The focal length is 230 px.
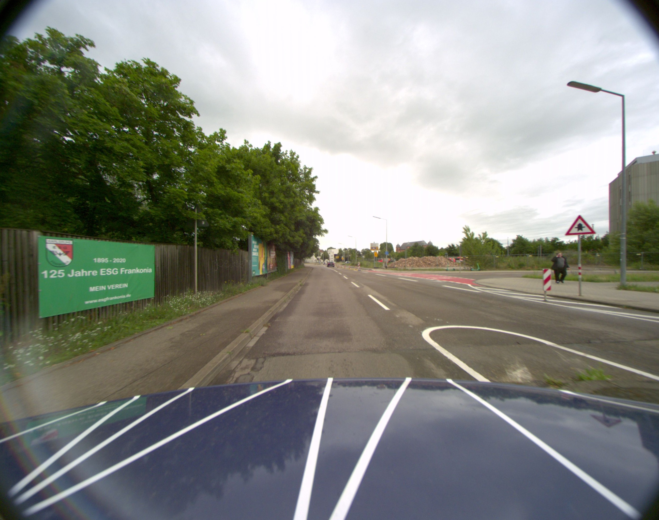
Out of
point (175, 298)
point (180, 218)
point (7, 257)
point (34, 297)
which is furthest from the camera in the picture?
point (175, 298)

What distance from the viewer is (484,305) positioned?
906cm

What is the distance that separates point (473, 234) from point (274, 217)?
97.2ft

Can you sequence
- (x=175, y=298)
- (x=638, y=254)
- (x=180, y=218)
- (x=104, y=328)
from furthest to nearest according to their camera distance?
(x=638, y=254) > (x=175, y=298) > (x=180, y=218) > (x=104, y=328)

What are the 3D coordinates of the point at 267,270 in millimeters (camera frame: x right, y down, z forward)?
(-4691, 569, 17052)

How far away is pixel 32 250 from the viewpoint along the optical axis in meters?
4.11

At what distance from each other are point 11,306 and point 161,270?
326 centimetres

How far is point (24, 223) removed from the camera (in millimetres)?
5400

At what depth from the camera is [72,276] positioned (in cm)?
469

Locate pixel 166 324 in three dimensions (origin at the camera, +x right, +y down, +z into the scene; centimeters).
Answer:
(-388, 146, 546)

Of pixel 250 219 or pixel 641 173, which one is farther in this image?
pixel 641 173

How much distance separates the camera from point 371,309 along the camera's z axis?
8598mm

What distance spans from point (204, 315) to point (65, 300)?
2765mm

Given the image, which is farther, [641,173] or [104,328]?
[641,173]

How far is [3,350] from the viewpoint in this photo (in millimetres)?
3604

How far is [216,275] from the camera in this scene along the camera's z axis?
32.5 feet

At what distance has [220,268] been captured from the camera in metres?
10.2

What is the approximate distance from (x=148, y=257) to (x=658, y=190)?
94415 millimetres

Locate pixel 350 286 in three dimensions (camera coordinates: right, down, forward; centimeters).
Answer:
(138, 167, 1624)

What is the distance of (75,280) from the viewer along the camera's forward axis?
15.6 ft

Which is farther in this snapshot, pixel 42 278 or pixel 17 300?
pixel 42 278

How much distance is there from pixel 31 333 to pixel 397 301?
1008 cm

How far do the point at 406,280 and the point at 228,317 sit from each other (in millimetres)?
17526
